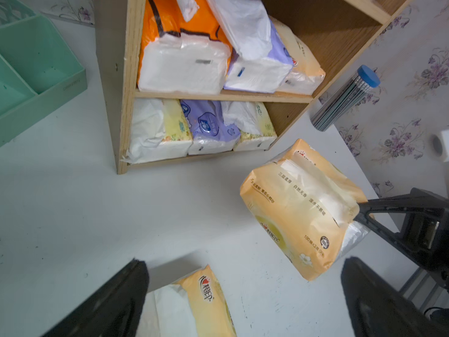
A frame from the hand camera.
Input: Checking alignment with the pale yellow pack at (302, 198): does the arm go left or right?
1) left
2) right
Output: 2) right
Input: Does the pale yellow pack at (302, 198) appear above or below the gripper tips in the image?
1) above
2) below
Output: 1) above
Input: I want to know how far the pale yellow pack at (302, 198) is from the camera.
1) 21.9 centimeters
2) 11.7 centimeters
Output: 1) 21.9 centimeters
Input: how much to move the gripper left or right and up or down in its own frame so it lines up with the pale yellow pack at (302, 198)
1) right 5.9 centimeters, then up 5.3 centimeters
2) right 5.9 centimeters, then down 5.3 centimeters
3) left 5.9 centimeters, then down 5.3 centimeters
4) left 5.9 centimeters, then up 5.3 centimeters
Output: 2) right 5.9 centimeters, then down 5.3 centimeters
